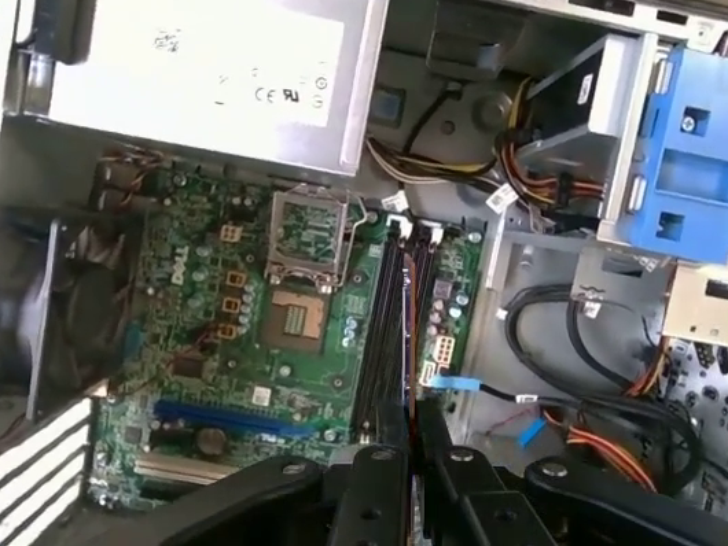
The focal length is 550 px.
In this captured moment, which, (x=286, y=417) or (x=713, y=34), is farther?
(x=286, y=417)

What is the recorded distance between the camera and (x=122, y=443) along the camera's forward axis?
0.384 meters

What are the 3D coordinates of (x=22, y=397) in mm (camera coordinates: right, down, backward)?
(-154, 56, -245)

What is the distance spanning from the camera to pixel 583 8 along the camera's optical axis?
8.30 inches

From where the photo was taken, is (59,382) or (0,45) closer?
(0,45)

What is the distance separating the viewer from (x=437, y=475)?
11.4 centimetres

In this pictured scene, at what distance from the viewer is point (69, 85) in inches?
8.69

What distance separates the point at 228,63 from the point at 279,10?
30 mm

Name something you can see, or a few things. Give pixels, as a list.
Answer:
- ram (408, 347)

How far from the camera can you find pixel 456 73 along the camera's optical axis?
23.0cm

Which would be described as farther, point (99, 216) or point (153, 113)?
point (99, 216)

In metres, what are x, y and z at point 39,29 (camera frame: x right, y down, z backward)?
(-0.125, -0.094, -0.208)

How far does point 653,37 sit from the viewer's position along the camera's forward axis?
0.213 metres

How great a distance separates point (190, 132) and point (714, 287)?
0.233 meters

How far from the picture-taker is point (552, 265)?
1.252ft

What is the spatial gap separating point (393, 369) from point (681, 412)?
19.6 cm

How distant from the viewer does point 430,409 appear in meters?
0.162

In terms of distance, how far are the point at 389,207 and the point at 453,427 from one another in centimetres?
16.7
